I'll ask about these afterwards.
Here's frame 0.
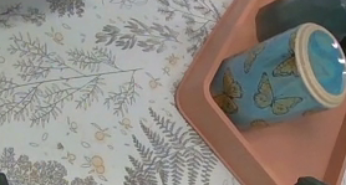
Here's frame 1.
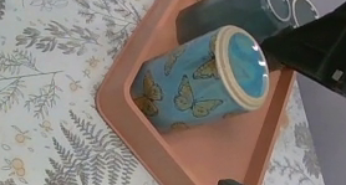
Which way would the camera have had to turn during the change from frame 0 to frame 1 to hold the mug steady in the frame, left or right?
left

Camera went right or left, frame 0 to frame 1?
right

